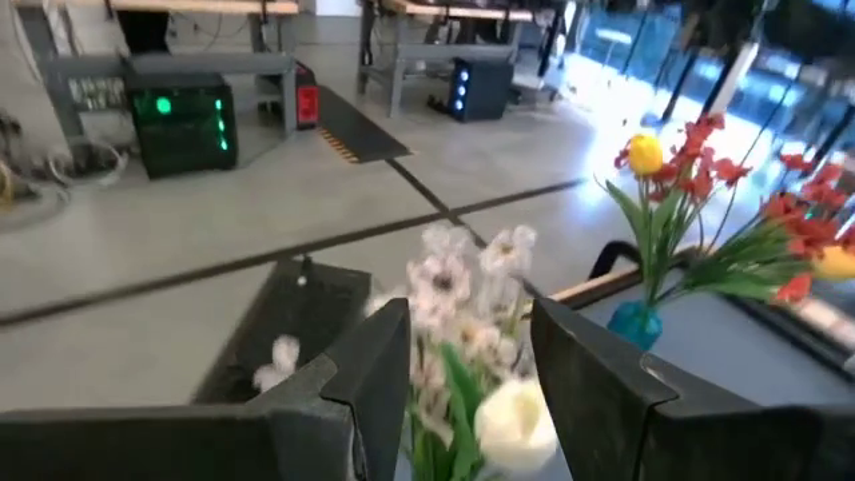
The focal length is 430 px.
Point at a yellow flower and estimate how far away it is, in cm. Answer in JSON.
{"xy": [645, 148], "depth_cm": 45.9}
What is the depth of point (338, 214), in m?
2.334
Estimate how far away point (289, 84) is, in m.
2.778
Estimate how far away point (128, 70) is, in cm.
209.4
